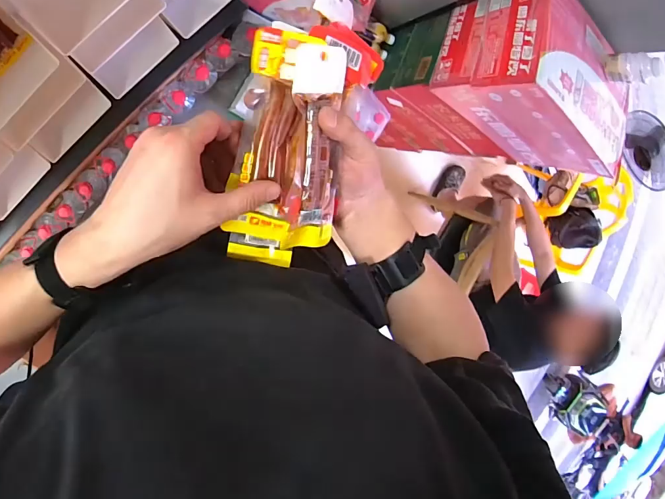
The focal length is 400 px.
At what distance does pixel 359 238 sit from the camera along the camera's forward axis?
1.342ft

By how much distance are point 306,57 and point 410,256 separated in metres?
0.216

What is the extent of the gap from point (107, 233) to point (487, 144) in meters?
1.150

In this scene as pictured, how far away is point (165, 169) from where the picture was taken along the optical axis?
0.833 ft

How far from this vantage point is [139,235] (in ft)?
0.848

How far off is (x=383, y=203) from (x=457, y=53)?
0.642 metres

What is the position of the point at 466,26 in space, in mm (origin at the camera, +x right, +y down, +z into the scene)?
(360, -491, 823)

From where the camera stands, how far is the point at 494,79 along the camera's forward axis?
687 mm

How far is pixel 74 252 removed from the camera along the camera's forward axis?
0.248 meters

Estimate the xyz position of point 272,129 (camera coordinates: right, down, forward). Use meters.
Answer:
(-0.046, -0.096, 0.312)

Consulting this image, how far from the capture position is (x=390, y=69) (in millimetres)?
1061

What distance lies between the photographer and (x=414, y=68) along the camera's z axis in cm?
99.3

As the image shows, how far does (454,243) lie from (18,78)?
5.156ft

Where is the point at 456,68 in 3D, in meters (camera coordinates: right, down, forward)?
(0.312, -0.387, 0.837)

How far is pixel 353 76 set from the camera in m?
0.335

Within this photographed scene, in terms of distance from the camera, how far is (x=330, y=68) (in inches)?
12.08

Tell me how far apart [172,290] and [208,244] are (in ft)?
0.230
